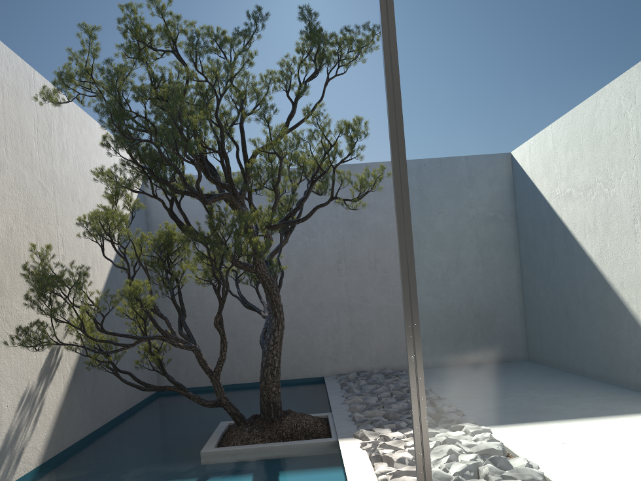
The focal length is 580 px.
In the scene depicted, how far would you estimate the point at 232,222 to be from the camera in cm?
414

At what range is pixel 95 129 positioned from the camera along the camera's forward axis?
597cm

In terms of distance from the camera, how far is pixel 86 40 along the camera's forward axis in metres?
4.06

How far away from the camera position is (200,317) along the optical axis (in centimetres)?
747

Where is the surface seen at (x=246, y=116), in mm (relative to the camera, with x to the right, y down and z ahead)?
(-506, -843, 4023)

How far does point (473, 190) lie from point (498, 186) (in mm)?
76

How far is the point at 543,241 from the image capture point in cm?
173

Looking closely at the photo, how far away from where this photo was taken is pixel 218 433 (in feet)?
15.2

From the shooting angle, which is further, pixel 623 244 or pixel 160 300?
pixel 160 300

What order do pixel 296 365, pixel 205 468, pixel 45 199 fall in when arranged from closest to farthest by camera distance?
pixel 205 468
pixel 45 199
pixel 296 365

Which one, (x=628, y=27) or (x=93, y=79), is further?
(x=93, y=79)

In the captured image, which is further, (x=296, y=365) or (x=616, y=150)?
(x=296, y=365)

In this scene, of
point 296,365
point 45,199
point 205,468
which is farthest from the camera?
point 296,365

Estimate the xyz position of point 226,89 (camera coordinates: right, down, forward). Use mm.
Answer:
(-629, -1008, 3967)

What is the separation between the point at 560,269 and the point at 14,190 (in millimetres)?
3770

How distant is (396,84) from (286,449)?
123 inches

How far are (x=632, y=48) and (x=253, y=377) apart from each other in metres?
6.35

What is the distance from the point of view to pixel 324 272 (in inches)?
298

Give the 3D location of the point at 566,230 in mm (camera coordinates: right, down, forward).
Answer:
(734, -29, 1733)

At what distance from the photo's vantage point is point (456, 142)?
5.74 feet

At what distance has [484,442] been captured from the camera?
166cm

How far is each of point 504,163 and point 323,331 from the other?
234 inches

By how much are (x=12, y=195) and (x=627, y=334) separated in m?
3.93
